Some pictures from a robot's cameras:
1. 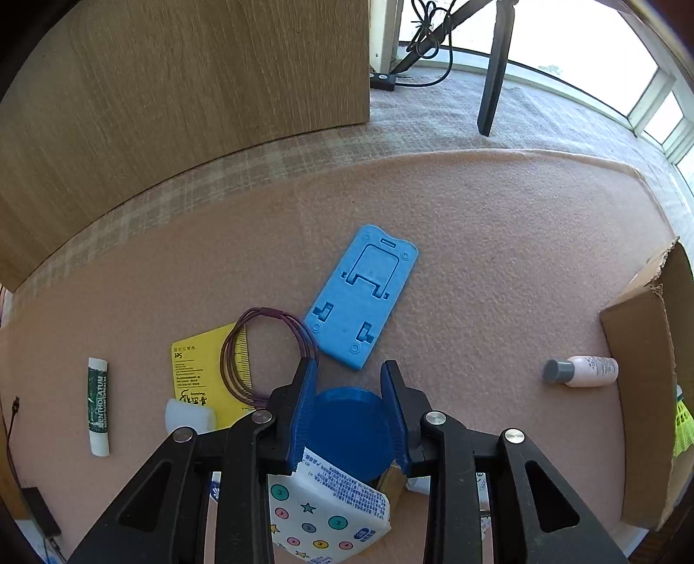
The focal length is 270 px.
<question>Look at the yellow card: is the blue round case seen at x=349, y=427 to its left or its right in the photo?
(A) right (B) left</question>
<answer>A</answer>
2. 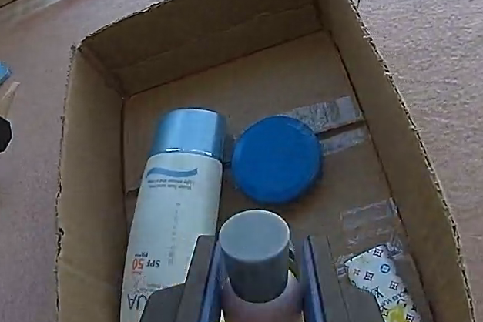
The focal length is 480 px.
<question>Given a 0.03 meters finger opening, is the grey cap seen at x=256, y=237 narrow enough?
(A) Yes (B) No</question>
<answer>A</answer>
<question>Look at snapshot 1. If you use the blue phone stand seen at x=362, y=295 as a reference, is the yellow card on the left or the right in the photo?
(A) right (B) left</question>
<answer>B</answer>
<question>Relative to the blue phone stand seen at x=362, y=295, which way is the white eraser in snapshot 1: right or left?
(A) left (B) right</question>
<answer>A</answer>
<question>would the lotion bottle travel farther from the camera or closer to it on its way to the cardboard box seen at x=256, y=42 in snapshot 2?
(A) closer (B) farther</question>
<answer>B</answer>
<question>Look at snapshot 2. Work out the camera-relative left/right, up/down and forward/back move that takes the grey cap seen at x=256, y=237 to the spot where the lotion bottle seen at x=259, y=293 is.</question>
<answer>0.001 meters to the right, 0.013 meters down, 0.002 meters forward</answer>
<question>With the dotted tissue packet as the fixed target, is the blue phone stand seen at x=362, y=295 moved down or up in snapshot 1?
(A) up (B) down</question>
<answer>B</answer>
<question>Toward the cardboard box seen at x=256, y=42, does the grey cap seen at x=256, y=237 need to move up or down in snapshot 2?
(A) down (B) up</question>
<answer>B</answer>
